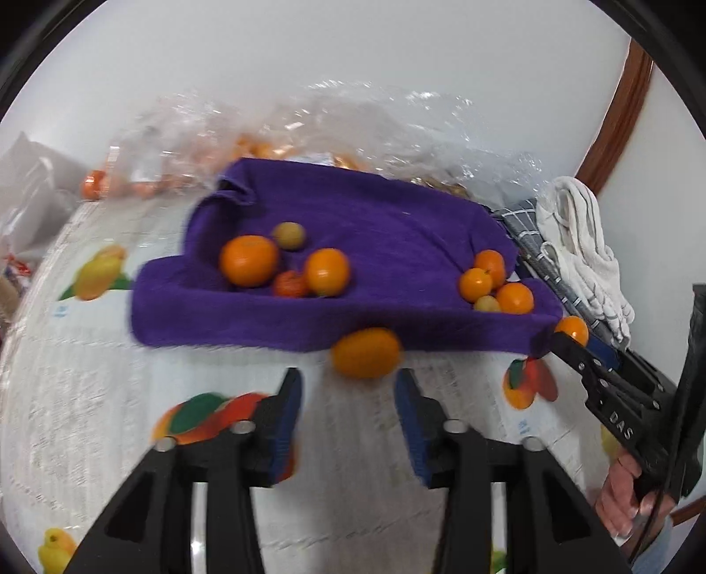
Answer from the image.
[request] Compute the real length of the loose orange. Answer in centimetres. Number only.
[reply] 4.3
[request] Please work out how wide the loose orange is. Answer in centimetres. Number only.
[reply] 3.0
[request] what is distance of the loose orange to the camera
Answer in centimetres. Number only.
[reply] 15.3
